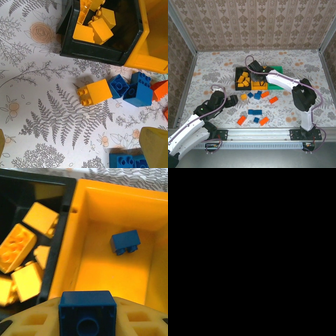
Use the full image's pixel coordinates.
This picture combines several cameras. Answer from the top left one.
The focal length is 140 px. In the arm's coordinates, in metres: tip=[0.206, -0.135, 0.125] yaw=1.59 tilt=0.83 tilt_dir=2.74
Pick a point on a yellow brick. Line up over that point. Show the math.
Yellow brick: at (95, 92)
Spot straight below the gripper: (38, 129)
Offset right in the picture ≈ 0.076 m
Offset up in the picture ≈ 0.053 m
Picture right, in the arm's axes = (cos(yaw), sin(yaw)) = (cos(1.59), sin(1.59)) = (-0.019, 1.000)
Picture up, in the arm's axes = (-sin(yaw), cos(yaw)) = (-1.000, -0.019)
Move = offset right × picture right + offset up × picture up = 0.076 × (-0.019, 1.000) + 0.053 × (-1.000, -0.019) = (-0.054, 0.075) m
New position = tip + move = (0.206, -0.135) + (-0.054, 0.075) = (0.152, -0.060) m
Distance to move = √((-0.054)² + 0.075²) = 0.092 m
Lined up to begin with (within 0.02 m)? 0.092 ≥ 0.02, so no
